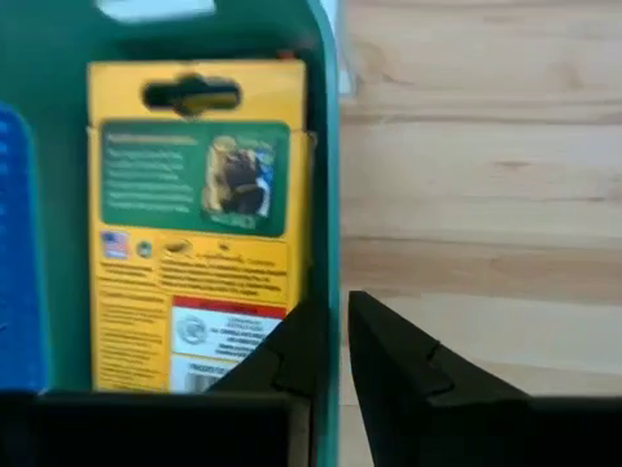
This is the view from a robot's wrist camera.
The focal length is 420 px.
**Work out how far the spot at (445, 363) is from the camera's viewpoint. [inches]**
2.7

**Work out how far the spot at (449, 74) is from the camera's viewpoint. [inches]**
10.7

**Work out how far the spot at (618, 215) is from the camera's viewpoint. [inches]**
10.3

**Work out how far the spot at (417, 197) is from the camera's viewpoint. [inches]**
11.1

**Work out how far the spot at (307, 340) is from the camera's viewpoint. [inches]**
3.0

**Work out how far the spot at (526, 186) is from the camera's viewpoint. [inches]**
10.6

